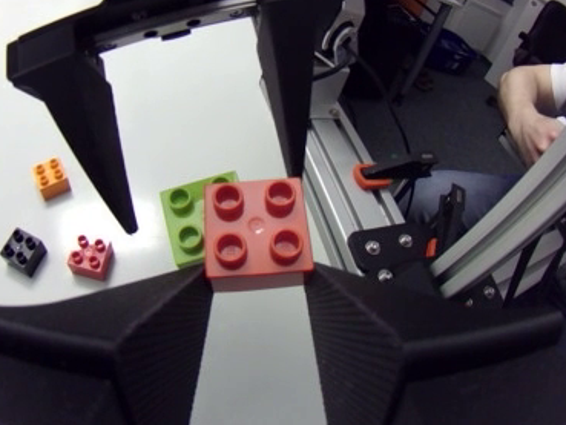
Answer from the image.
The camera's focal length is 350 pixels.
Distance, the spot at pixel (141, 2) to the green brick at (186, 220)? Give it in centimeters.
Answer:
9.2 centimetres
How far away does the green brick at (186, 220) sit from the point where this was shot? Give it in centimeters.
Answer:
13.2 centimetres
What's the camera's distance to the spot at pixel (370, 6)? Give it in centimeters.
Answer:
141.1 centimetres
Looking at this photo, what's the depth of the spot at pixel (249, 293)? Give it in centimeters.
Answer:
29.7 centimetres
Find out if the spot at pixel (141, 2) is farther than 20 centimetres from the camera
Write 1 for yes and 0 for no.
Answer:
0
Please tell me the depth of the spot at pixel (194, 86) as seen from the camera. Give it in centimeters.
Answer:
43.8 centimetres
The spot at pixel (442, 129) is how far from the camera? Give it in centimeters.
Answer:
191.5 centimetres
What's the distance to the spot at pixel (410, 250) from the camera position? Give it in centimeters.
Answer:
31.0 centimetres
